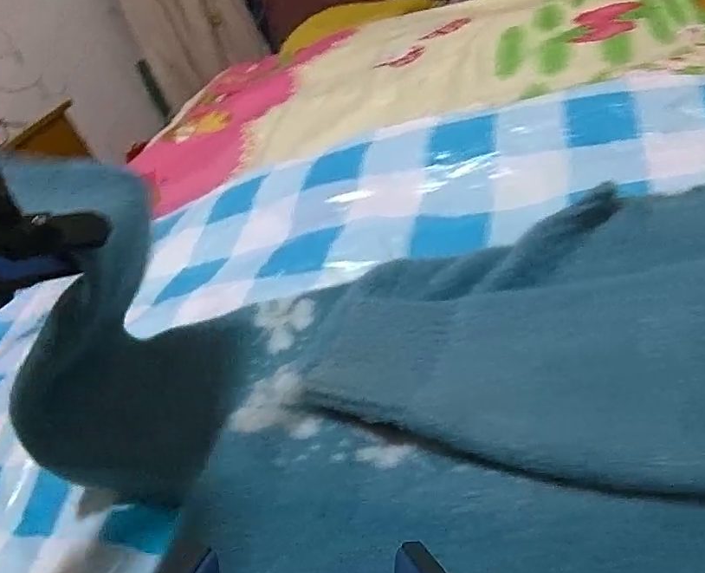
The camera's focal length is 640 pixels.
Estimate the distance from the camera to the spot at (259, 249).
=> Around 19.9 inches.
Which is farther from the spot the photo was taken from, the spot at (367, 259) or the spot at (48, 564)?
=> The spot at (367, 259).
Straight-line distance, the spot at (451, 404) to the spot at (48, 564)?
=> Around 9.1 inches.
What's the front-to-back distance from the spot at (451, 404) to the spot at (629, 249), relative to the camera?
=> Around 1.8 inches.
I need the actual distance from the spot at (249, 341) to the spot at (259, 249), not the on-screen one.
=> Around 5.3 inches.
